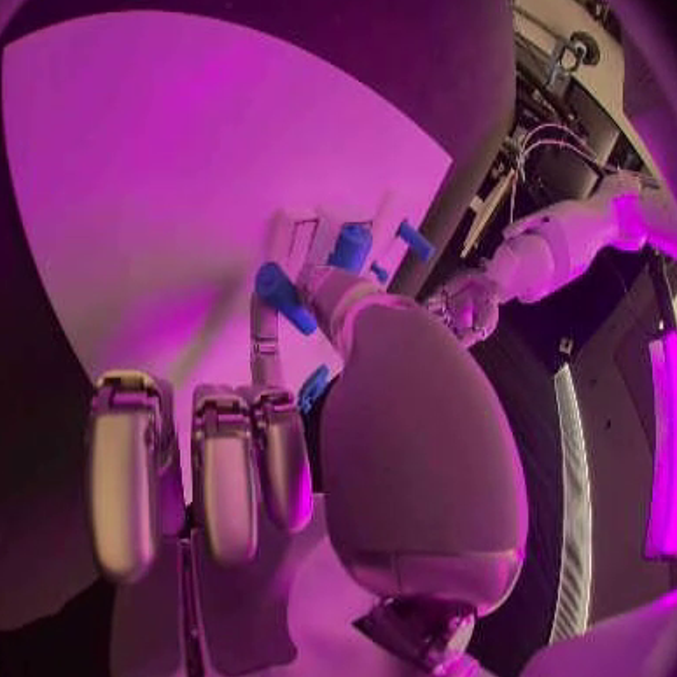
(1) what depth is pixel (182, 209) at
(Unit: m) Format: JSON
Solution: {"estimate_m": 0.077}
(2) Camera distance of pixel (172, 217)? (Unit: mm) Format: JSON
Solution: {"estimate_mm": 75}
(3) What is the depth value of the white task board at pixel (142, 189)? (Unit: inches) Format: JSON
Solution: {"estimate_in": 2.3}
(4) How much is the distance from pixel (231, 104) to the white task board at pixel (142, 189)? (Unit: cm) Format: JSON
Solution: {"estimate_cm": 4.2}
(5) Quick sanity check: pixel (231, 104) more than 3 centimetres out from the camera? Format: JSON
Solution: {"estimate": true}
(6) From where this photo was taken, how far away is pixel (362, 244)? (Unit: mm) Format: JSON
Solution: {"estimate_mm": 152}
